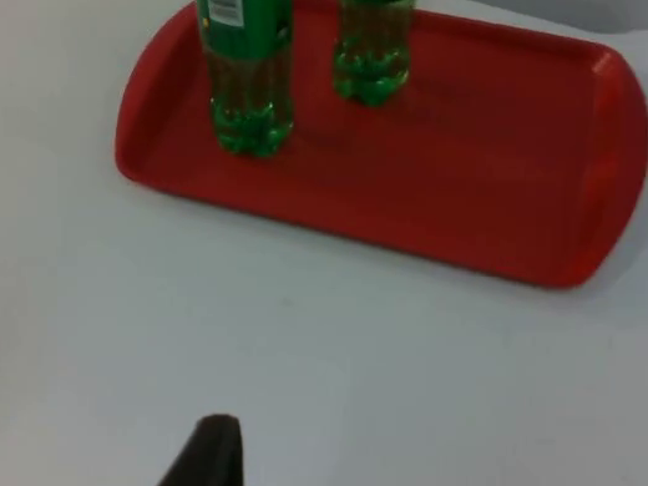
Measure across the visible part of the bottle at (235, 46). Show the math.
Actual span ≈ 5.9 cm
Opposite edges: (203, 47), (291, 45)
Span in the image = √((291 − 203)² + (47 − 45)²) = 88 px
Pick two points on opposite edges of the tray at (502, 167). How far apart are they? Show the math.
Actual span ≈ 38.5 cm
Opposite edges: (136, 68), (643, 181)
Span in the image = √((643 − 136)² + (181 − 68)²) = 519 px
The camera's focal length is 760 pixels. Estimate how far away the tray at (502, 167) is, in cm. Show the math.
Depth = focal length × actual span / span in the image = 760 × 38.5 / 519 = 56.4 cm
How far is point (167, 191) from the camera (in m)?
0.556
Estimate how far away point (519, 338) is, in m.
0.479
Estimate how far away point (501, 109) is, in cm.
60.3
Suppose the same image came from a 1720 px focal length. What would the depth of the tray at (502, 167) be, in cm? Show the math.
Depth = focal length × actual span / span in the image = 1720 × 38.5 / 519 = 127.6 cm
